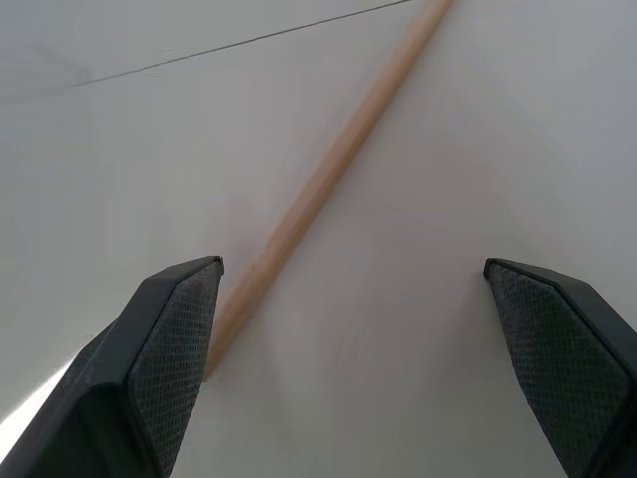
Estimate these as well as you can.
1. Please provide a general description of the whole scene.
A slender, light brown rod lies diagonally on a plain, pale grey surface. Two dark gripper fingers with textured inner faces enter from the lower left and lower right edges. A thin dark line crosses the surface near the top, and a bright patch is visible at the lower left.
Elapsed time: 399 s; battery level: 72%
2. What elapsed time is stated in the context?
399 s
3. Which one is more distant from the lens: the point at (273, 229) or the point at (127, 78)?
point at (127, 78)
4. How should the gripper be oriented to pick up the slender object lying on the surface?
The gripper should be aligned so that its fingers close across the narrow width of the rod, one on each side.
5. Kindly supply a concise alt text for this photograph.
A light brown rod rests on a pale grey surface, with two dark gripper fingers in the foreground.
